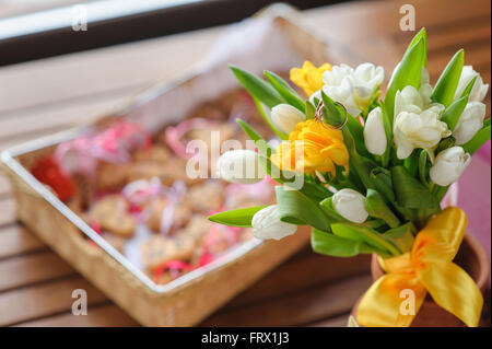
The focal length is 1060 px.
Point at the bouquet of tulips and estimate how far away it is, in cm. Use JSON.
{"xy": [367, 170], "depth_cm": 85.7}
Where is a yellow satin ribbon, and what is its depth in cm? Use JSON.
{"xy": [424, 278], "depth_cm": 91.1}
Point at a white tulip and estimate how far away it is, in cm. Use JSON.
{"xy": [417, 120], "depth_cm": 80.1}
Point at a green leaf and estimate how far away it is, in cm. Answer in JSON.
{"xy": [407, 72], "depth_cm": 85.1}
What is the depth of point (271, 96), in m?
0.883
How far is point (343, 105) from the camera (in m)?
0.824
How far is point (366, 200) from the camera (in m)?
0.830
